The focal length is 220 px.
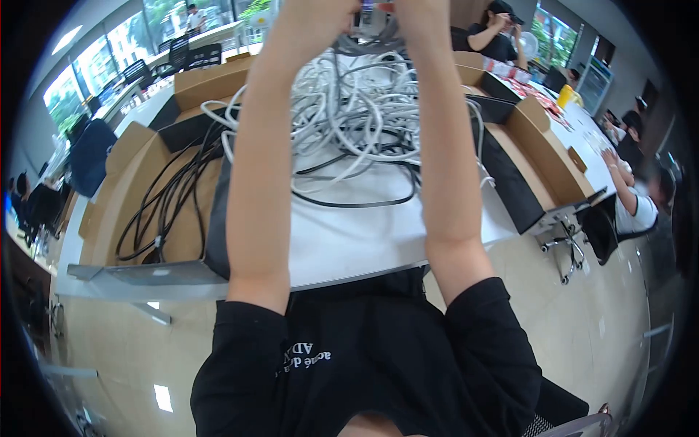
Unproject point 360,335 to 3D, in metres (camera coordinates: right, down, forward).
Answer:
(0.012, 0.119, 0.216)

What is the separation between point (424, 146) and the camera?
21.2 centimetres

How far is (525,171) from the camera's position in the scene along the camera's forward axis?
0.415 meters

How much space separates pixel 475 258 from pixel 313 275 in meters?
0.204

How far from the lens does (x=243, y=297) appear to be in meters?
0.201

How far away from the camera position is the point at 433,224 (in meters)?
0.256

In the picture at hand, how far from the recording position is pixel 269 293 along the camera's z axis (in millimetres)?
211

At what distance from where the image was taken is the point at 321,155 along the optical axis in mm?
394

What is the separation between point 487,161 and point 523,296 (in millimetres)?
1202

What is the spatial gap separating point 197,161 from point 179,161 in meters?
0.119

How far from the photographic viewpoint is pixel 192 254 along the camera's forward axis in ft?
0.936

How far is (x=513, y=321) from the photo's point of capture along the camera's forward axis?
177 millimetres

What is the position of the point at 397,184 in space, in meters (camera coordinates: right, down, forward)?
(0.080, -0.064, 0.362)

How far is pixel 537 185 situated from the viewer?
1.298 feet

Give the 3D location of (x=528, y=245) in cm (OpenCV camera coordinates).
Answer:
(126.6, 15.8, 119.5)
